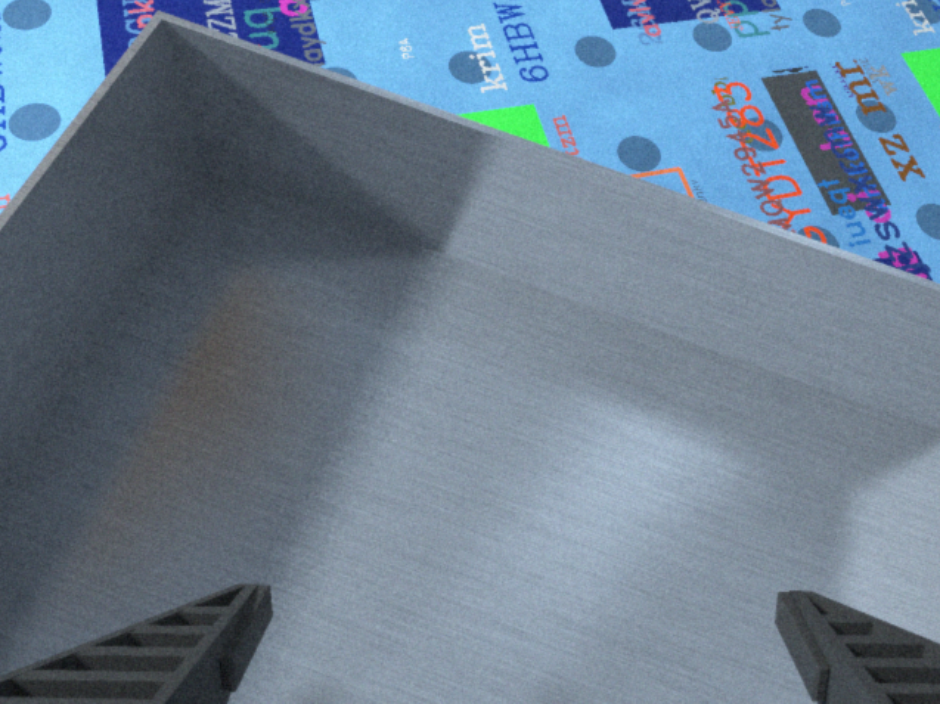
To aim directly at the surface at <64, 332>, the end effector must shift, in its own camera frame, up.
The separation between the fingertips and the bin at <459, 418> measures 12.7 centimeters.
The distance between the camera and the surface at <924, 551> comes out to 26.3 centimeters.
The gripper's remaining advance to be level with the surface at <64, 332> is 10.8 centimeters.
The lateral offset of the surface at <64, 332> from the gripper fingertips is 13.1 centimeters to the left.
